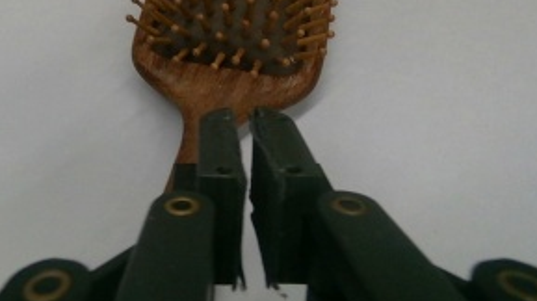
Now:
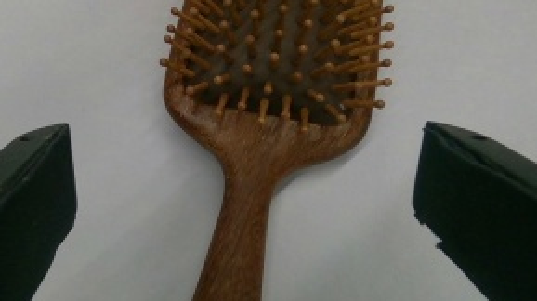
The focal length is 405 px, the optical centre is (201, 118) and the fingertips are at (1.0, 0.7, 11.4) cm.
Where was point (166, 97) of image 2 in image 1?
[134, 54]
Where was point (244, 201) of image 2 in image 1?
[200, 141]
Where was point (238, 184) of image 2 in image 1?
[195, 127]
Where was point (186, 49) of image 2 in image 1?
[154, 11]
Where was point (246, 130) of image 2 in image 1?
[204, 81]
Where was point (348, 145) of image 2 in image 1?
[298, 95]
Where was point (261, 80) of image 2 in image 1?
[217, 35]
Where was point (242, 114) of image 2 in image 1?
[201, 67]
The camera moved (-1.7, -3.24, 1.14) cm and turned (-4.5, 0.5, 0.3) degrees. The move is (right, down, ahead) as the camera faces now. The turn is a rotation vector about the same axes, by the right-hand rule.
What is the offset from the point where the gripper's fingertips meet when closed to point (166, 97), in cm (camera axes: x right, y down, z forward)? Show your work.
In image 1: (134, 54)
Lens distortion: small
Corrected for the turn = (134, 54) rotated by (4.5, -0.5, -0.3) degrees = (129, 21)
Parallax in y = 21 − 97 = -76 px
Pixels from centre = 21 − 118 = -97 px
Depth = (focal length × move down − pixels from centre × move ahead) / parallax = (405 × (-3.24) − (-97) × 1.14) / (-76) = (-1312.2 − (-110.58)) / (-76) = -1201.62 / (-76) = 15.8 cm
Right of the camera = (x − centre x) × depth / focal length = (166 − 201) × 15.8 / 405 = -1.4 cm
Down from the camera = (y − centre y) × depth / focal length = (97 − 118) × 15.8 / 405 = -0.8 cm
Offset = (right, down, depth) − fingertips = (-1.4, -0.8, 15.8) − (1.0, 0.7, 11.4) = (-2.4, -1.5, 4.4) cm
Between the fingers? no
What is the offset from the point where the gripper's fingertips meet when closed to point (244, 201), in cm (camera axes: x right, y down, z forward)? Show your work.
In image 1: (200, 141)
Lens distortion: small
Corrected for the turn = (200, 141) rotated by (4.5, -0.5, -0.3) degrees = (197, 109)
Parallax in y = 109 − 201 = -92 px
Pixels from centre = 109 − 118 = -9 px
Depth = (focal length × move down − pixels from centre × move ahead) / parallax = (405 × (-3.24) − (-9) × 1.14) / (-92) = (-1312.2 − (-10.26)) / (-92) = -1301.94 / (-92) = 14.2 cm
Right of the camera = (x − centre x) × depth / focal length = (244 − 201) × 14.2 / 405 = 1.5 cm
Down from the camera = (y − centre y) × depth / focal length = (201 − 118) × 14.2 / 405 = 2.9 cm
Offset = (right, down, depth) − fingertips = (1.5, 2.9, 14.2) − (1.0, 0.7, 11.4) = (0.5, 2.2, 2.8) cm
Between the fingers? no
